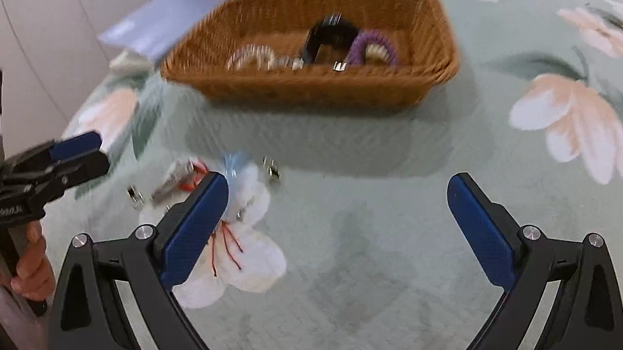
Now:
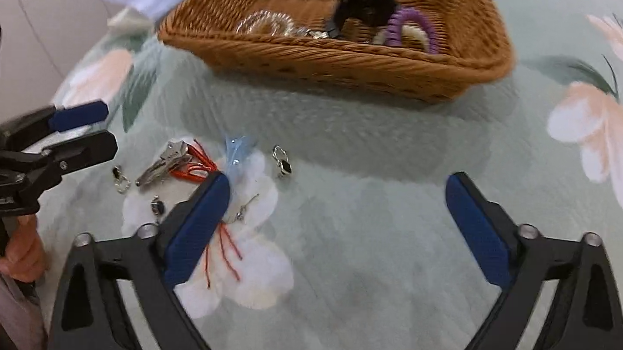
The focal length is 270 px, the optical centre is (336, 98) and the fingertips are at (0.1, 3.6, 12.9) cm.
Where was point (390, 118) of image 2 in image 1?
[361, 126]
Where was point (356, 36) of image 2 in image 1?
[329, 60]
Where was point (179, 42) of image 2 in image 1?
[179, 79]
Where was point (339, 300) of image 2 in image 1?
[329, 284]
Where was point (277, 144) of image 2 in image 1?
[266, 155]
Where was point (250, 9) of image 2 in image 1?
[238, 46]
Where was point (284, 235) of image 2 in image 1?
[276, 230]
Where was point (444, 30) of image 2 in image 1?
[408, 45]
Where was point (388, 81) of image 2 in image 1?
[356, 95]
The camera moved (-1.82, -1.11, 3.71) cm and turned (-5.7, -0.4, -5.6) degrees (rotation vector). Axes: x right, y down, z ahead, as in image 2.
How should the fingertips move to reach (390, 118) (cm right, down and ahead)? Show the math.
In image 1: (361, 126)
Lens distortion: small
Corrected for the turn = (361, 126) rotated by (5.7, 0.4, 5.6) degrees = (361, 101)
Shift in x = 361 - 390 = -29 px
Pixels from centre = 361 - 336 = 25 px
Depth = (focal length × move right - pixels from centre × move ahead) / shift = (270 × (-1.82) - 25 × 3.71) / (-29) = (-491.4 - 92.75) / (-29) = -584.15 / (-29) = 20.1 cm
Right of the camera = (x - centre x) × depth / focal length = (390 - 336) × 20.1 / 270 = 4.0 cm
Down from the camera = (y - centre y) × depth / focal length = (118 - 98) × 20.1 / 270 = 1.5 cm
Offset = (right, down, depth) - fingertips = (4.0, 1.5, 20.1) - (0.1, 3.6, 12.9) = (3.9, -2.1, 7.2) cm
Would closing now pinch that exact spot? no
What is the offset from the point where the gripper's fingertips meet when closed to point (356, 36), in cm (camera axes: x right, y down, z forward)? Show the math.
In image 1: (329, 60)
Lens distortion: small
Corrected for the turn = (329, 60) rotated by (5.7, 0.4, 5.6) degrees = (336, 32)
Shift in x = 336 - 356 = -20 px
Pixels from centre = 336 - 336 = 0 px
Depth = (focal length × move right - pixels from centre × move ahead) / shift = (270 × (-1.82) - 0 × 3.71) / (-20) = (-491.4 - 0) / (-20) = -491.4 / (-20) = 24.6 cm
Right of the camera ≈ 1.8 cm
Down from the camera ≈ -5.8 cm
Offset = (right, down, depth) - fingertips = (1.8, -5.8, 24.6) - (0.1, 3.6, 12.9) = (1.7, -9.4, 11.7) cm
Would closing now pinch that exact spot? no
